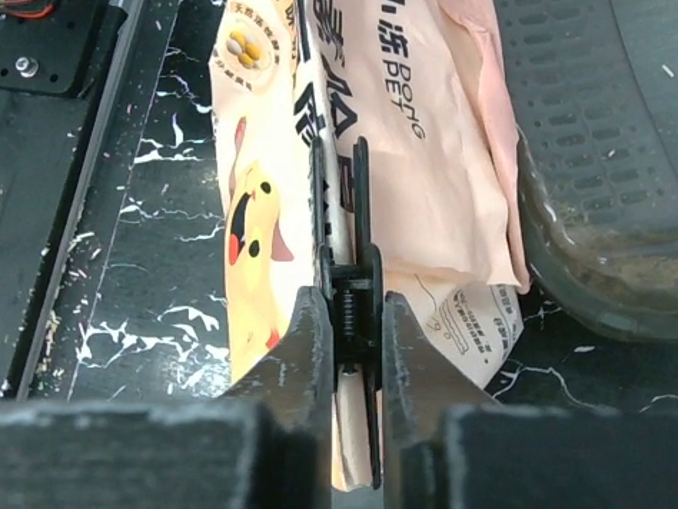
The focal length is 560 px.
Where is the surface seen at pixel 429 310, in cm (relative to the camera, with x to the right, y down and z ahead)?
(3.2, 2.0, 19.6)

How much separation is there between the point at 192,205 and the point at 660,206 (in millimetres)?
262

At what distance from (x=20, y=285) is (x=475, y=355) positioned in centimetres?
30.5

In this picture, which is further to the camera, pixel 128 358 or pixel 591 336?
pixel 128 358

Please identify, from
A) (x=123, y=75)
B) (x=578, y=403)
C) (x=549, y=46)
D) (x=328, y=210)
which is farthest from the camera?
(x=123, y=75)

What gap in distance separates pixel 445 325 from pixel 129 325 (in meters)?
0.23

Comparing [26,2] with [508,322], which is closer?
[508,322]

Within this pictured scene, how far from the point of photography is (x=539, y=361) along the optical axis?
29.8 cm

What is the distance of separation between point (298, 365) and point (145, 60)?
0.35 meters

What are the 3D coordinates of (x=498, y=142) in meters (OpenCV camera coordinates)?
(0.065, -0.046, 0.223)

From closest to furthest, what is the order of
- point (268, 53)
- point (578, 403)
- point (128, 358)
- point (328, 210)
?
point (328, 210) < point (268, 53) < point (578, 403) < point (128, 358)

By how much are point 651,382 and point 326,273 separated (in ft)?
0.74

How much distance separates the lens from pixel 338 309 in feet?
0.46

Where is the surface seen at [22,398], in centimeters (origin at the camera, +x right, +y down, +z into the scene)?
(-20.1, 9.1, 36.7)

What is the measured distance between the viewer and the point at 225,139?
262 millimetres

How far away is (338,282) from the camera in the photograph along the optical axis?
14.5cm

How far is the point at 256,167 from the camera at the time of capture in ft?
0.73

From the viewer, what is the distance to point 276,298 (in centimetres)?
19.9

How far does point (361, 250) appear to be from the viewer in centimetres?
15.3

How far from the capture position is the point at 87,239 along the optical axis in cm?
37.5

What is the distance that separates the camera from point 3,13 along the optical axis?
40.7cm

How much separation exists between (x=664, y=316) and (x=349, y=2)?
169 millimetres
